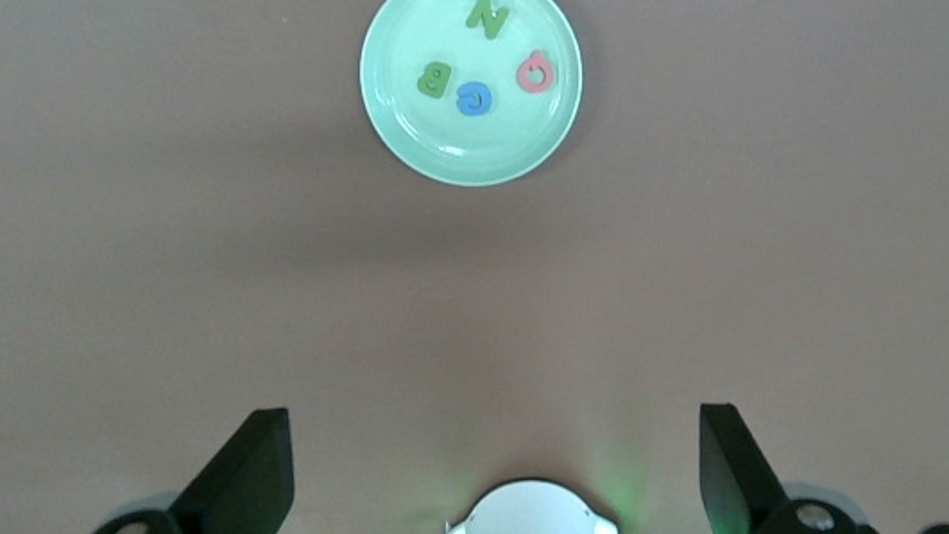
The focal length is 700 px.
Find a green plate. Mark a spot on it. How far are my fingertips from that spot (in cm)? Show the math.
Where the fingertips would meet: pixel (495, 418), depth ≈ 16.4 cm
Green plate: pixel (471, 54), depth ≈ 63.7 cm
Ahead = object depth - fingertip depth = 63.7 - 16.4 = 47.3 cm
Right of the fingertips ≈ -5.3 cm
Down from the fingertips ≈ -16.2 cm
Straight-line distance = sqrt(ahead^2 + right^2 + down^2) = sqrt(47.3^2 + (-5.3)^2 + (-16.2)^2) = 50.3 cm
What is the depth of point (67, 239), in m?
0.682
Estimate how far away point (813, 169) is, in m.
0.665
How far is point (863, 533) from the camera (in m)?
0.102
